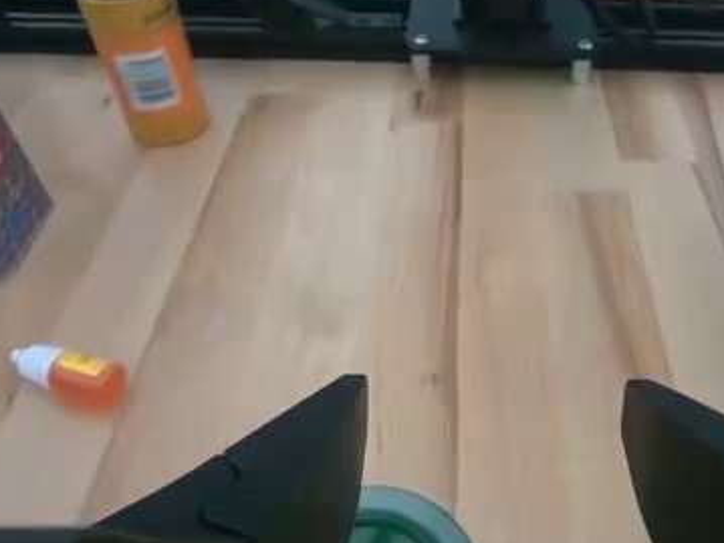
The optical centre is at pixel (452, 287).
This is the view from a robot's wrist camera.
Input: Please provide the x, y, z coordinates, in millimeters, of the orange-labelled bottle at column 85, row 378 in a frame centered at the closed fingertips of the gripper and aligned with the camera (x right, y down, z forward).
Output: (-153, 17, 148)
